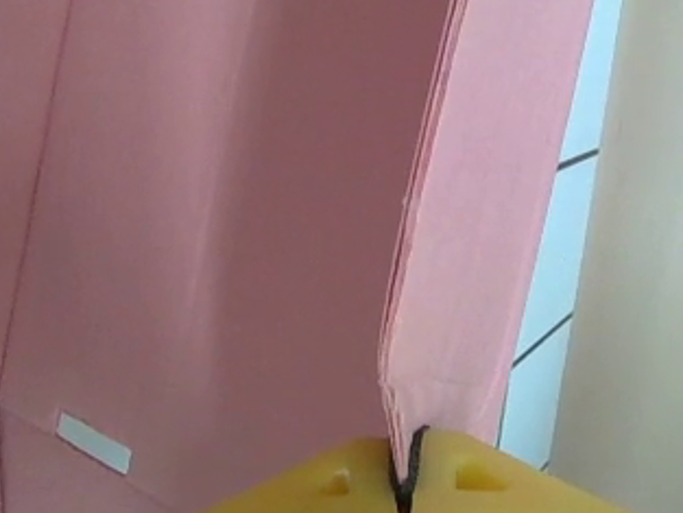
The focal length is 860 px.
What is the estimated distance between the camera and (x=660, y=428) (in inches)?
21.38

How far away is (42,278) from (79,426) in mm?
30

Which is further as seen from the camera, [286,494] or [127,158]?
[127,158]

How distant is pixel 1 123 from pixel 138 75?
0.084 feet

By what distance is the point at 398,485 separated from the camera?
0.262ft

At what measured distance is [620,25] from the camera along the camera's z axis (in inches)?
18.67

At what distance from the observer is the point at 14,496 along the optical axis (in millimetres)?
182

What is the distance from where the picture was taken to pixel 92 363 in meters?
0.170

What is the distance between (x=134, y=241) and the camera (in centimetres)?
16.2

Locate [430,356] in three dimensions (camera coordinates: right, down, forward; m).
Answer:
(0.009, 0.010, 0.087)

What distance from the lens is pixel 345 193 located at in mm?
142

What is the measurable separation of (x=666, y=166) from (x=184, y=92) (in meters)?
0.413

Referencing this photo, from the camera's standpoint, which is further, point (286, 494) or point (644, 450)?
point (644, 450)

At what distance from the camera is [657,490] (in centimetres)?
55.4

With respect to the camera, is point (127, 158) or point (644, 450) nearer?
point (127, 158)

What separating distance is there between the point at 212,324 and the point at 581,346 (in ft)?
1.392

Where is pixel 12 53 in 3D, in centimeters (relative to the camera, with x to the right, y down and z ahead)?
(-5.8, -3.6, 15.3)

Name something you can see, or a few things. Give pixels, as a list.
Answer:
- pink side wall (496,186)
